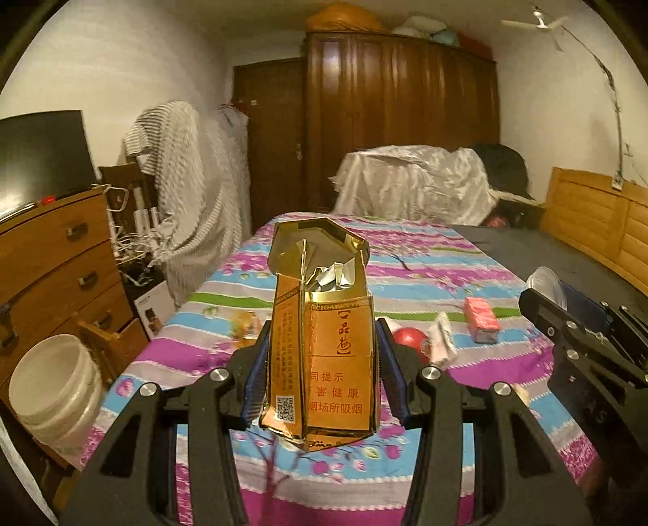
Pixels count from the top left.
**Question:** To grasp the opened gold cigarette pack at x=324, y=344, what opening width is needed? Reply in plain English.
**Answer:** 4.5 cm or so.

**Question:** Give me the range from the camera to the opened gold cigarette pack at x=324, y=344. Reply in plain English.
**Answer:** Roughly 10.2 cm.

